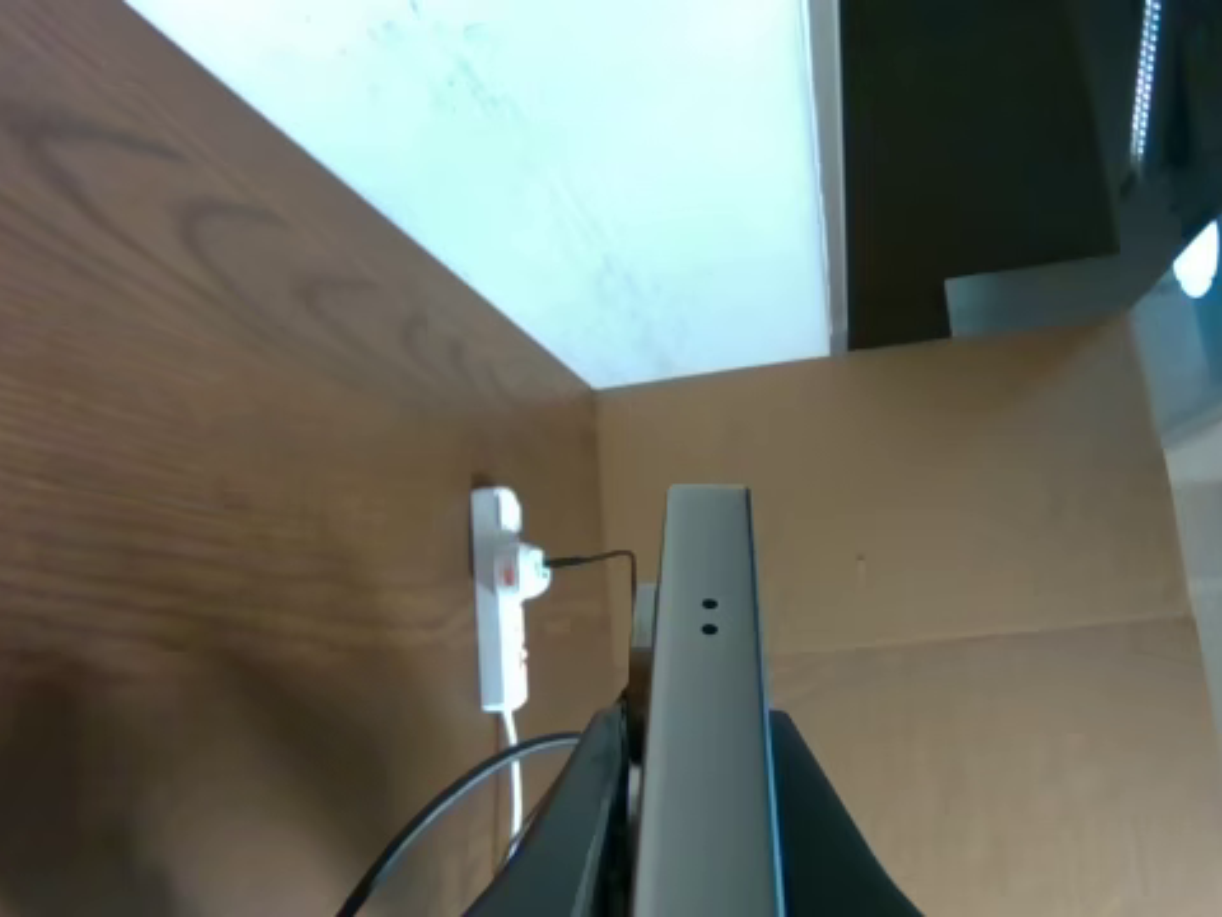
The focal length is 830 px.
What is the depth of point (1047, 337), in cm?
113.7
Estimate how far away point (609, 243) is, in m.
0.783
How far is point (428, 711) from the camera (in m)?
0.664
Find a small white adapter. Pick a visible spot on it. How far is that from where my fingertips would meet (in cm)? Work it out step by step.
Where the fingertips would meet: pixel (710, 752), depth: about 9.5 cm
Small white adapter: pixel (505, 561), depth: about 76.9 cm
Ahead = object depth - fingertip depth = 76.9 - 9.5 = 67.4 cm
Right of the fingertips: about -19.8 cm
Down from the fingertips: about 6.1 cm
Straight-line distance = sqrt(ahead^2 + right^2 + down^2) = sqrt(67.4^2 + (-19.8)^2 + 6.1^2) = 70.5 cm
